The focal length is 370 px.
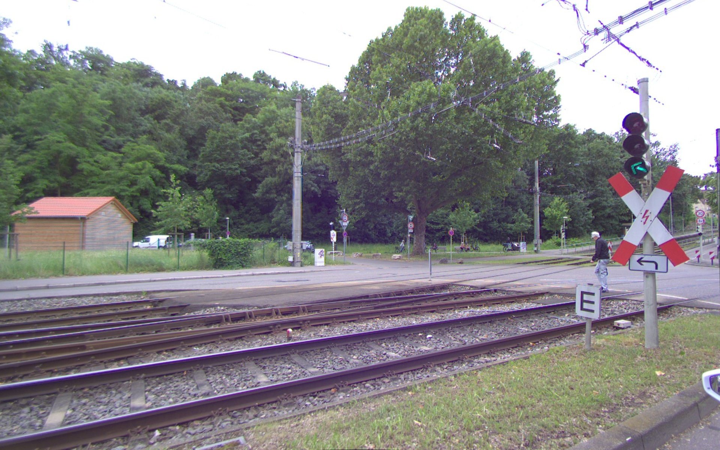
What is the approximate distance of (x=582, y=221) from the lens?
57.5 metres

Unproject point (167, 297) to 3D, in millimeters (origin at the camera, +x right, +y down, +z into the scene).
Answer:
(-5255, 1796, 9956)

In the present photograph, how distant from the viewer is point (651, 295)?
384 inches

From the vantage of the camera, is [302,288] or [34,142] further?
[34,142]

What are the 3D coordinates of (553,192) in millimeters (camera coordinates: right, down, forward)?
(31550, -5645, 60976)

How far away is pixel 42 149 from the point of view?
43.6 m

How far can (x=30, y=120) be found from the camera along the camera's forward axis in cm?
4484

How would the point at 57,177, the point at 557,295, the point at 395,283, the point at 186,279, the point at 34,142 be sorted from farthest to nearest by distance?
1. the point at 34,142
2. the point at 57,177
3. the point at 186,279
4. the point at 395,283
5. the point at 557,295

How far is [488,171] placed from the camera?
36.8m

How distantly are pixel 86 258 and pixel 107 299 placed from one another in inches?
491

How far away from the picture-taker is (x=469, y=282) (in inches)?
527

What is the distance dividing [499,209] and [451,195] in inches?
1094

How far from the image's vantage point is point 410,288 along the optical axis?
12313 mm

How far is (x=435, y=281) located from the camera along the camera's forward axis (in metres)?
13.9

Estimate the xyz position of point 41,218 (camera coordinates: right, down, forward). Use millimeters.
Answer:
(-25427, -681, 29206)

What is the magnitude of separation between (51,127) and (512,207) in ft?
210

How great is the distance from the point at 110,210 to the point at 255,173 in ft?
73.7

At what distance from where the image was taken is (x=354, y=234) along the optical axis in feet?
183

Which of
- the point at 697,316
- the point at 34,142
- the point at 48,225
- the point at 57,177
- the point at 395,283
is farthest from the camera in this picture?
the point at 34,142

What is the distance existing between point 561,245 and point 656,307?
44897 millimetres

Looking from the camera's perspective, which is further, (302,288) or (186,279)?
(186,279)

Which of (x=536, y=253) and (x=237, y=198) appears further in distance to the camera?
(x=237, y=198)

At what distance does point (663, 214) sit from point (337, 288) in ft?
296
